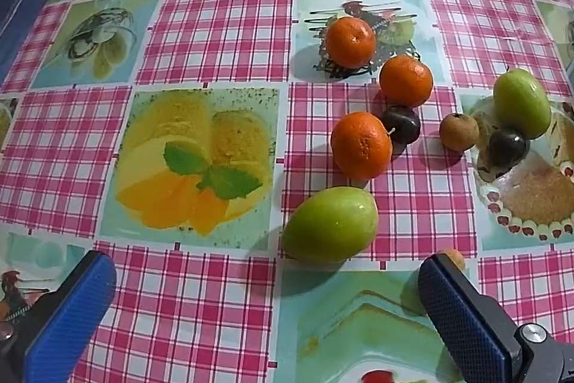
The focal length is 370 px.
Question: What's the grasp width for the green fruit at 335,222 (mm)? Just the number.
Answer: 47

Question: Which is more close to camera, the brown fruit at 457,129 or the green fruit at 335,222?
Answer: green fruit

